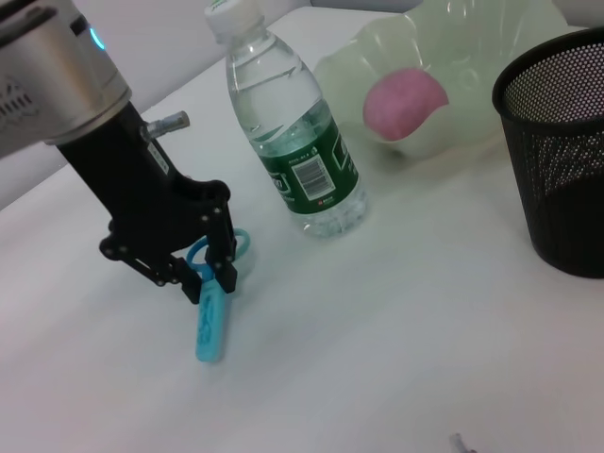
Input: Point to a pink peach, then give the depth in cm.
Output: (x=405, y=103), 43 centimetres
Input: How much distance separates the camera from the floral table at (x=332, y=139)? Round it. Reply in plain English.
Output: I can't find the floral table in this picture.
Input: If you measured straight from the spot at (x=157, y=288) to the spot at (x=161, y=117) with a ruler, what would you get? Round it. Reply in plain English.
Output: In the real scene, the spot at (x=157, y=288) and the spot at (x=161, y=117) are separated by 36 centimetres, point to point.
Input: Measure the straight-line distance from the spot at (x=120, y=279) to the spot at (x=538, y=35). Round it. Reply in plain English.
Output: The spot at (x=120, y=279) and the spot at (x=538, y=35) are 40 centimetres apart.
